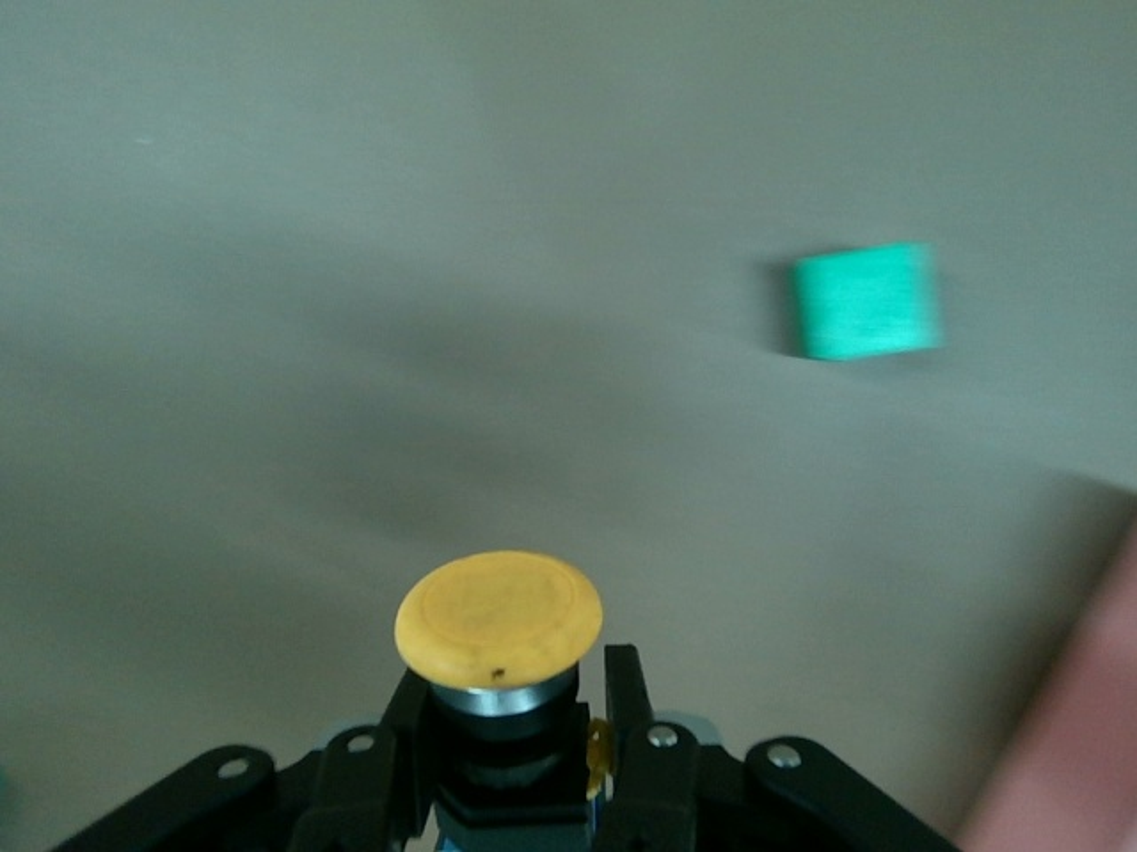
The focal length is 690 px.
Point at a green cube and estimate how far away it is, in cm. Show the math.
Location: (866, 302)
Edges: (859, 251), (874, 354)
Apparent size = √((874 − 859)² + (354 − 251)²) = 104 px
Real size ≈ 4.8 cm
Depth = focal length × real size ÷ apparent size = 690 × 4.8 ÷ 104 = 31.8 cm
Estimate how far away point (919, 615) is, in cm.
38.1
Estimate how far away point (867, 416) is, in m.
0.369
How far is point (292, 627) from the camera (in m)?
0.436
